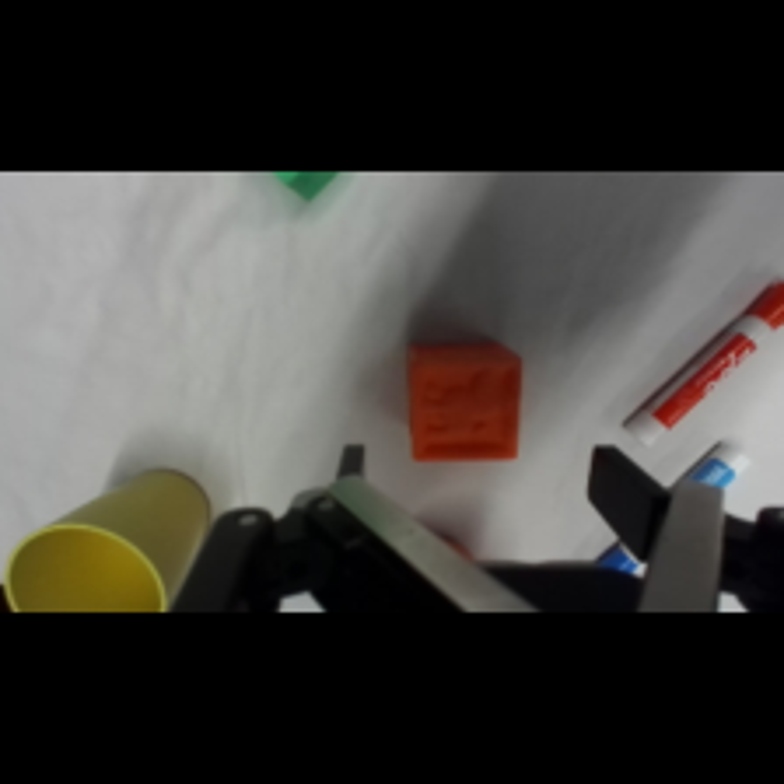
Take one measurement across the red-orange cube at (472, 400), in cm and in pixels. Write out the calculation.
Physical span ≈ 5.7 cm
Opposite edges: (411, 400), (519, 400)
Span in the image = 519 − 411 = 108 px
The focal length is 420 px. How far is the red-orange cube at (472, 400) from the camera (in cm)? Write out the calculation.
Distance from the camera = focal length × physical span ÷ span in the image = 420 × 5.7 ÷ 108 = 22.2 cm
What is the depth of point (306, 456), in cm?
28.4
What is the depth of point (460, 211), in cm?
24.2
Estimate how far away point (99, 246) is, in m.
0.248
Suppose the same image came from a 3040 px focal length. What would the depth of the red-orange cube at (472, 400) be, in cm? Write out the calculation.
Distance from the camera = focal length × physical span ÷ span in the image = 3040 × 5.7 ÷ 108 = 160.4 cm
